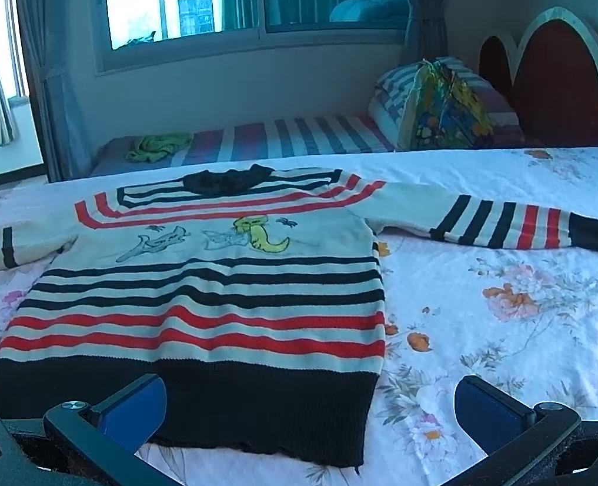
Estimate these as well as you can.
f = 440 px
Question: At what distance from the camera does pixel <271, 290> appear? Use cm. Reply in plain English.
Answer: In camera coordinates, pixel <271, 290> has a depth of 44.6 centimetres.

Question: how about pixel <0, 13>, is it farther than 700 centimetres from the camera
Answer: no

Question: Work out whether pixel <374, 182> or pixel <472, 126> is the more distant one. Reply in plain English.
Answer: Looking at pixel <374, 182> and pixel <472, 126>, the one further back is pixel <472, 126>.

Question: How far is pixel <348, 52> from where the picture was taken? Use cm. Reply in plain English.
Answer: The distance between the camera and pixel <348, 52> comes out to 203.0 centimetres.

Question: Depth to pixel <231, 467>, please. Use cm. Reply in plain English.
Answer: Pixel <231, 467> is at a depth of 27.1 centimetres.

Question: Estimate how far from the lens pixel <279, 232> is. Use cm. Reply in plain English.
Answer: The depth of pixel <279, 232> is 55.9 centimetres.

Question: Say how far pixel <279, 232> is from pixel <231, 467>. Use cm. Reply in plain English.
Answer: From pixel <279, 232> to pixel <231, 467> it is 33.5 centimetres.

